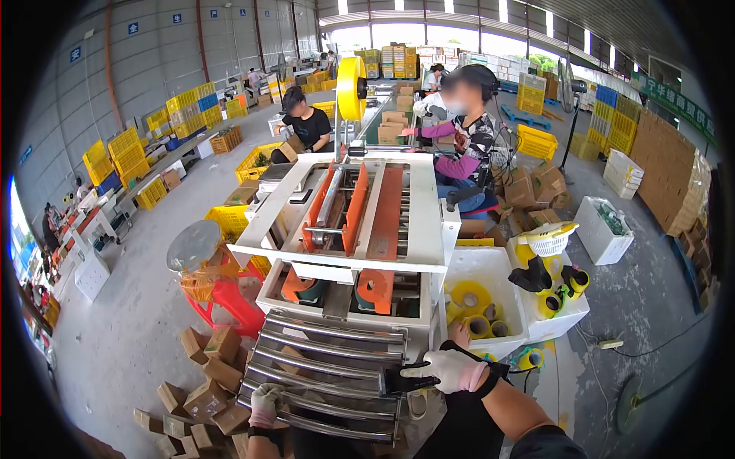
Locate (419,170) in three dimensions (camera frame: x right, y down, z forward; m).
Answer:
(0.168, -0.180, 0.784)

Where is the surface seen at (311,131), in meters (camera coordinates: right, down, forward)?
(-0.545, -0.849, 2.013)

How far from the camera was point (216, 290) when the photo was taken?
81.2cm

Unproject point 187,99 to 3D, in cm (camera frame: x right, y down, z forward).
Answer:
(-475.5, -320.0, 403.3)

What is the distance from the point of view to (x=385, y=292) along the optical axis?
57.6cm

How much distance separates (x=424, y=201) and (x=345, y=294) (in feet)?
1.163

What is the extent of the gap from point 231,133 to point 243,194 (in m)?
3.262

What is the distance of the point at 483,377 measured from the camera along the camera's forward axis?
309mm

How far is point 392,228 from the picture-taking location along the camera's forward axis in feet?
2.530

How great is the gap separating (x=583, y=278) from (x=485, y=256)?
21.81 inches

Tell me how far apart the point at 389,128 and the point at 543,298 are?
1569 millimetres

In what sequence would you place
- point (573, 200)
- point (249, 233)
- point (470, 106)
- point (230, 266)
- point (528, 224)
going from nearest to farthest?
point (249, 233)
point (230, 266)
point (470, 106)
point (528, 224)
point (573, 200)

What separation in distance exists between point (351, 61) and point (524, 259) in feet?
3.622

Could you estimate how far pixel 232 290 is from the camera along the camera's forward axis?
91.7 centimetres

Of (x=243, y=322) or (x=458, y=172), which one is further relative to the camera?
(x=458, y=172)

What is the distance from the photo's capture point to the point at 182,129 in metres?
4.222

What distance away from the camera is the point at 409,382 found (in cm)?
37.5

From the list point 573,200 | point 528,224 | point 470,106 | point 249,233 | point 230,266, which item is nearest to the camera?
point 249,233

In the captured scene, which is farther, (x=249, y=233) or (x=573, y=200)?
(x=573, y=200)

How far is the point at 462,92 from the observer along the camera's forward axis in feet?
3.502

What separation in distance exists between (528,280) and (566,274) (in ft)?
0.866

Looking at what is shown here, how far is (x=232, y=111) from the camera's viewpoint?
6.914m

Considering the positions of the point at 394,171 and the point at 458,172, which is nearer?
the point at 394,171
